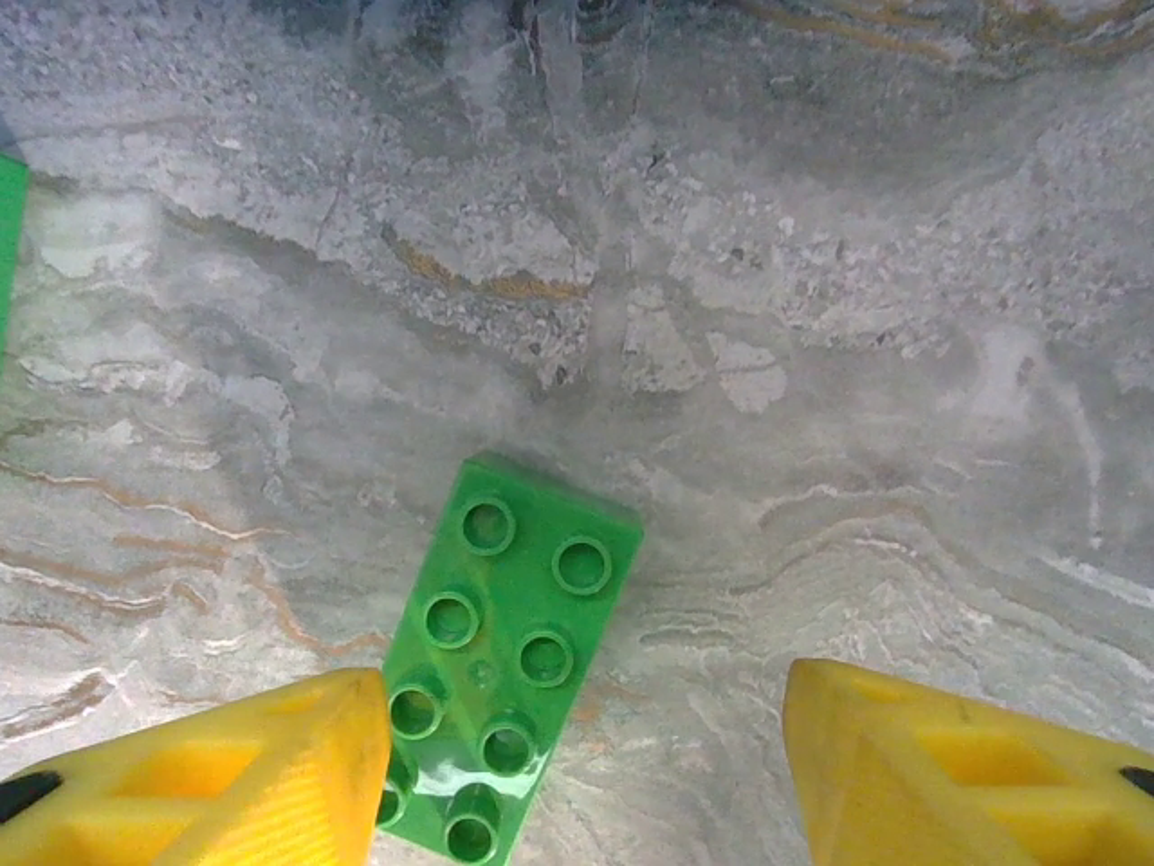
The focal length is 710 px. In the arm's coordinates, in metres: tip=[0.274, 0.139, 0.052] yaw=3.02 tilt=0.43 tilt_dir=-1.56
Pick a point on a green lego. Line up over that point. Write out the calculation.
Green lego: at (531, 558)
Spot straight below the gripper: (594, 646)
Error right in the picture: about -0.011 m
Error up in the picture: about 0.015 m
Picture right, in the arm's axes = (cos(yaw), sin(yaw)) = (cos(3.02), sin(3.02)) = (-0.993, 0.121)
Picture up, in the arm's axes = (-sin(yaw), cos(yaw)) = (-0.121, -0.993)
Move = error right * picture right + error up * picture up = -0.011 * (-0.993, 0.121) + 0.015 * (-0.121, -0.993) = (0.009, -0.016) m
New position = tip + move = (0.274, 0.139) + (0.009, -0.016) = (0.283, 0.123) m
Length of the move = sqrt(0.009^2 + (-0.016)^2) = 0.018 m
Lined up before the move (within 0.02 m)? 0.018 < 0.02, so yes
